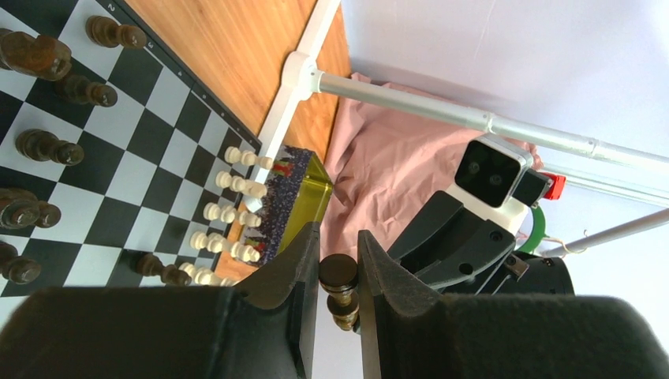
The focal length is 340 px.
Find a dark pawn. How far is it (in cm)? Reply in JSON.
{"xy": [40, 145], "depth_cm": 16.0}
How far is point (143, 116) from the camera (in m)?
0.225
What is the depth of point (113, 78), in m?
0.199
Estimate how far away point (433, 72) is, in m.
0.684
